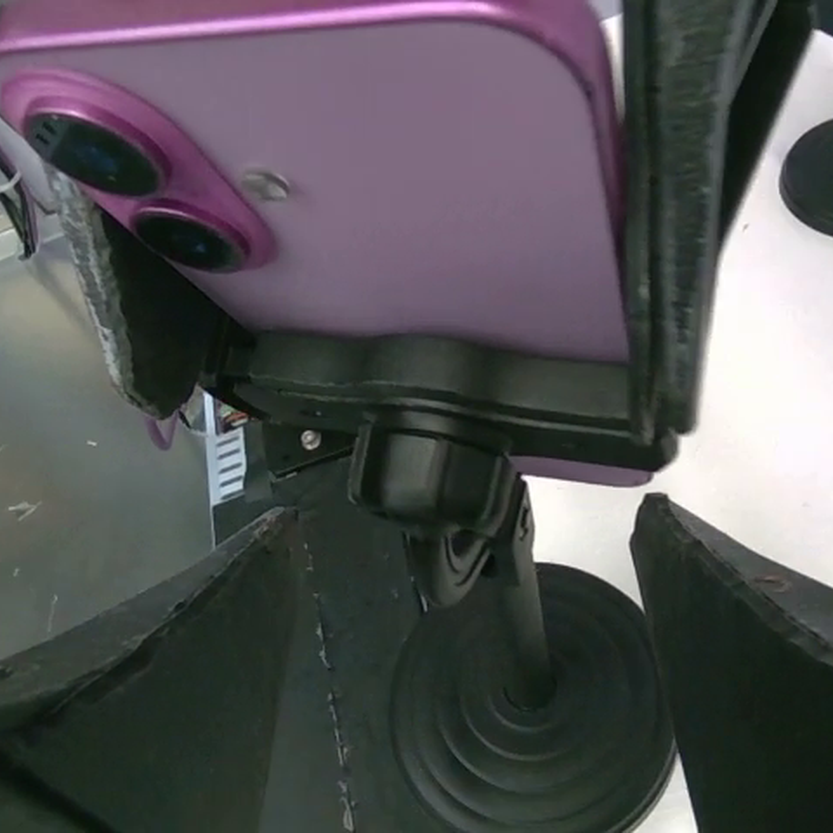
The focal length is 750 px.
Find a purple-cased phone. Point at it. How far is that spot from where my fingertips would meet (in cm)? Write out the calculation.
Where the fingertips would meet: pixel (468, 512), depth ≈ 14.9 cm
Purple-cased phone: pixel (373, 177), depth ≈ 8.1 cm
Ahead = object depth - fingertip depth = 8.1 - 14.9 = -6.8 cm
Right of the fingertips ≈ -1.0 cm
Down from the fingertips ≈ -4.4 cm
Distance = √(ahead² + right² + down²) = √((-6.8)² + (-1.0)² + (-4.4)²) = 8.2 cm
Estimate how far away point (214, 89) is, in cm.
7.2
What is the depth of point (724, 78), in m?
0.077
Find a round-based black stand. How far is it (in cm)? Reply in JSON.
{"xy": [552, 764], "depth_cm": 37.0}
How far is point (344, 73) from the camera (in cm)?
6.7
